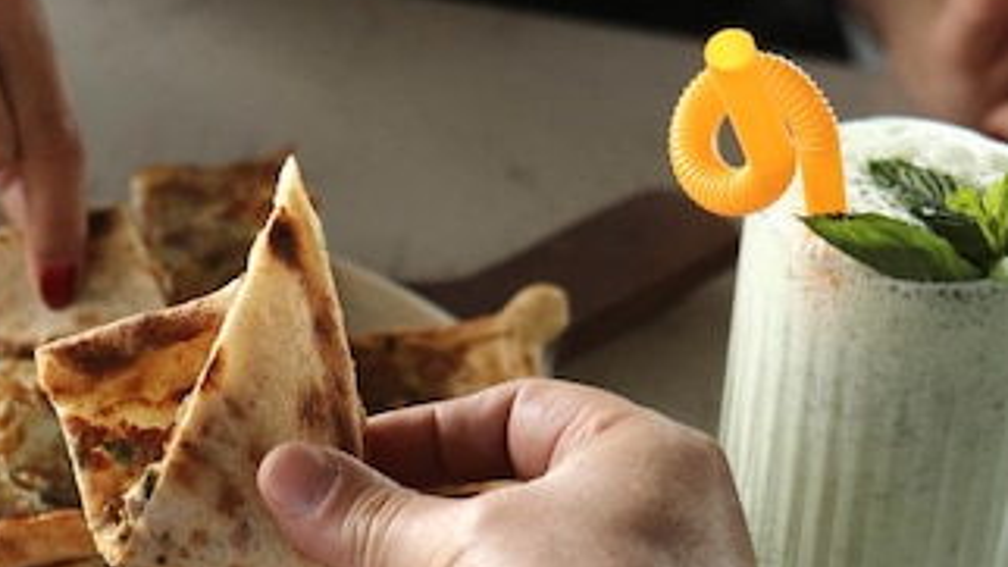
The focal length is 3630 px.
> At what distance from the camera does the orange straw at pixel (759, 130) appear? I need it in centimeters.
85.9 cm
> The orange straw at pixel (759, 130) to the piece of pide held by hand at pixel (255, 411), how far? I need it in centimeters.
13.8 cm
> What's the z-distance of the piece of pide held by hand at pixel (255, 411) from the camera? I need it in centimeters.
87.0 cm
